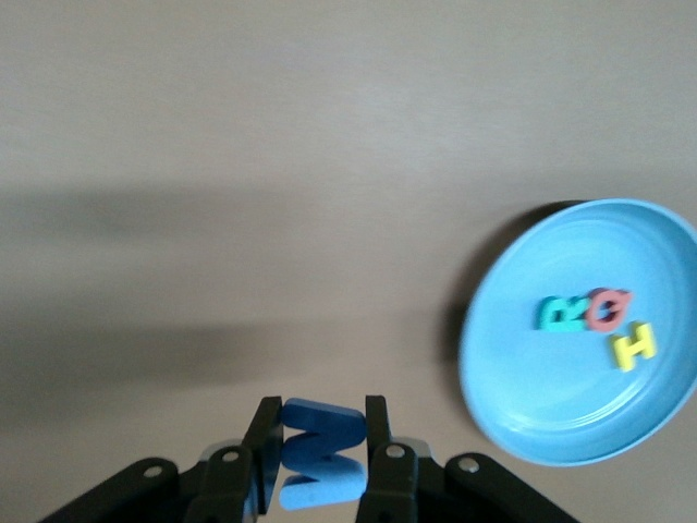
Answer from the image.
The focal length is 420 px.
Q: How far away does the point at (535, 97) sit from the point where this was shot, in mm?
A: 270 millimeters
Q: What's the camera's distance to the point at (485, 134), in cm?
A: 26.9 centimeters
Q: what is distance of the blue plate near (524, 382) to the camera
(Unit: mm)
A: 307 millimeters
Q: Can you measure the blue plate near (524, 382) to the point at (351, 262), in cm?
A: 15.8 centimeters
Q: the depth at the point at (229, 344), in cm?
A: 27.1 centimeters
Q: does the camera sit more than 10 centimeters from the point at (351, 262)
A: Yep
